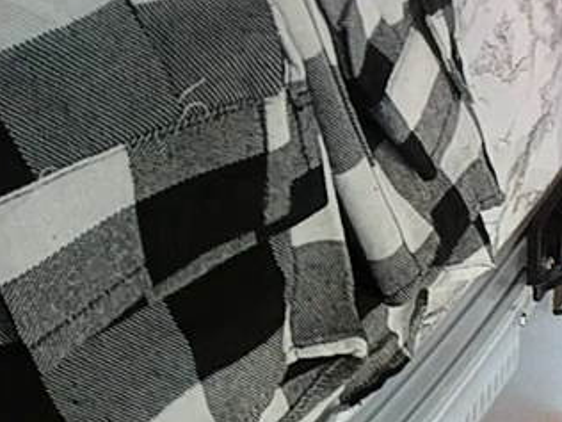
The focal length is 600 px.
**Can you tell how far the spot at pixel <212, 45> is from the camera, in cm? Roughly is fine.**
15

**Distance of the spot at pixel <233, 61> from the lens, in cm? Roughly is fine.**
15

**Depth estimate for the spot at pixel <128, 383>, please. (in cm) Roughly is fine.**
15

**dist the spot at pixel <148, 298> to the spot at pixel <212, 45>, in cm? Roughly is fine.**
7

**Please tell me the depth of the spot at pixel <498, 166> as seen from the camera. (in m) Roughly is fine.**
0.35

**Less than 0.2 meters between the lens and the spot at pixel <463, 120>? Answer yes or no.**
no

